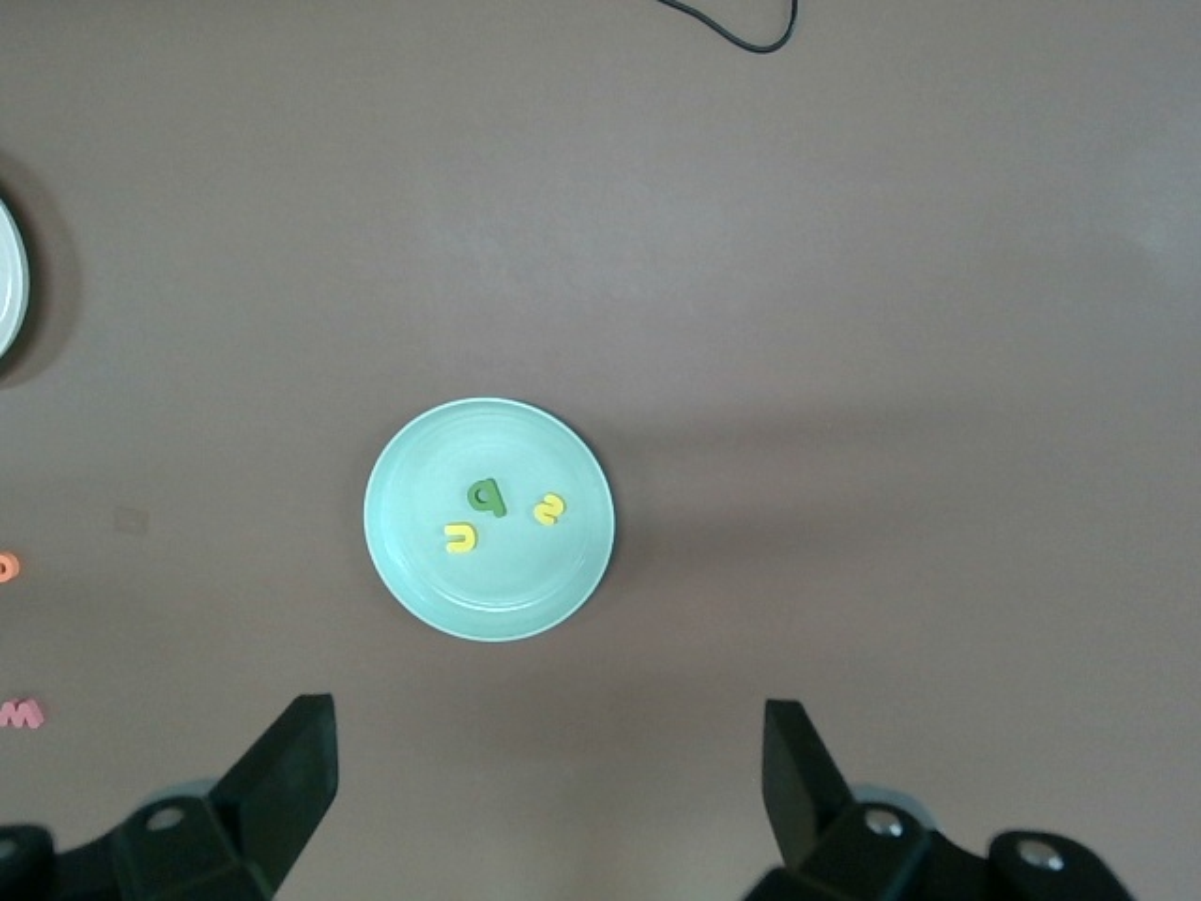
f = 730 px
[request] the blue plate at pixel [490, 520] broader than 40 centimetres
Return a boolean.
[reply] false
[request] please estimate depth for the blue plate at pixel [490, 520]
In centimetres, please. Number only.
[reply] 59.1
